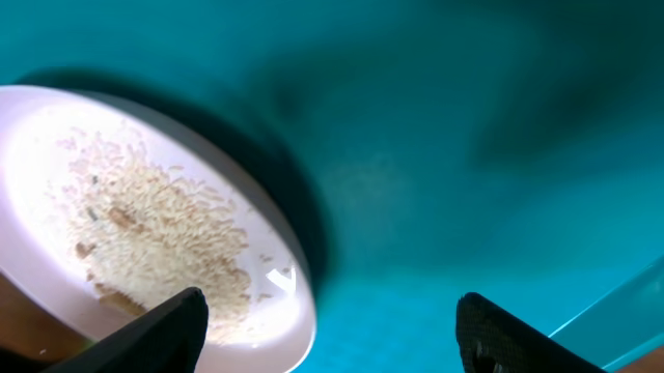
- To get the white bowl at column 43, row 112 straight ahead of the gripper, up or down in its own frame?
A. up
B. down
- A
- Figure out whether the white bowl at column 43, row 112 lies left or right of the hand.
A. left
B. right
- A
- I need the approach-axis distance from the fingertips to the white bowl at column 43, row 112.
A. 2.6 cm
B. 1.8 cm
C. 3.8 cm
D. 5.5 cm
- D
